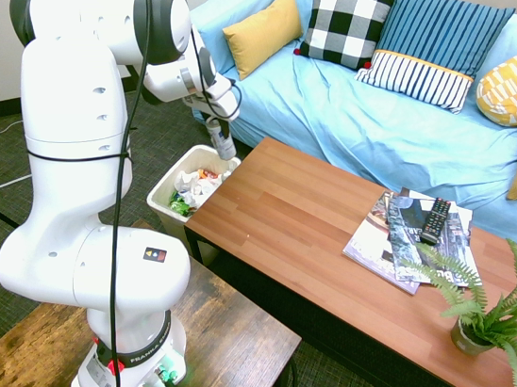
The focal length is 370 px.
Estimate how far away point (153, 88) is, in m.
0.819
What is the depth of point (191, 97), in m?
1.055
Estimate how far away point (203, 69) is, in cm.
83.7
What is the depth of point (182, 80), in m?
0.839
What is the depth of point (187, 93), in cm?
87.0
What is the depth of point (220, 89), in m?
0.948
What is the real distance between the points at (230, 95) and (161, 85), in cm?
20.1
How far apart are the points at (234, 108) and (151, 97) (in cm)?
23.2
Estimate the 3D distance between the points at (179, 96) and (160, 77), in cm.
6.2
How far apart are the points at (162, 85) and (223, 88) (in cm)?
17.2
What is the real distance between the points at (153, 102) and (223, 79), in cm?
20.2
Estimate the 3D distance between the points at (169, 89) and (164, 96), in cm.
2.0
